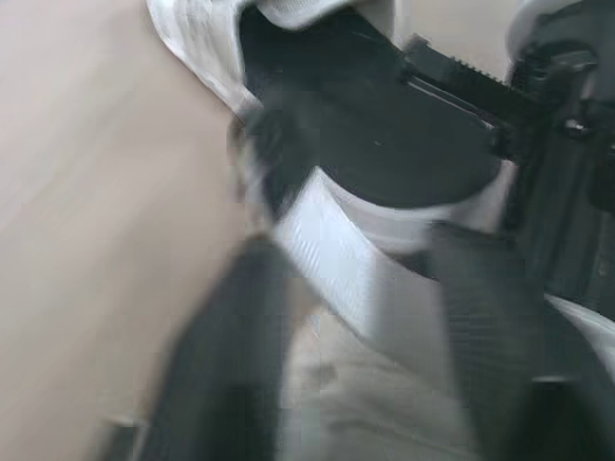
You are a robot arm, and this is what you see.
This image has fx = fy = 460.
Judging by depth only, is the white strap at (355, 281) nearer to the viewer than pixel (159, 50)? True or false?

true

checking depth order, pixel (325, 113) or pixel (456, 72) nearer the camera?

pixel (456, 72)

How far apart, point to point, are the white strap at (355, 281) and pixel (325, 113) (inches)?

roughly 4.8 inches

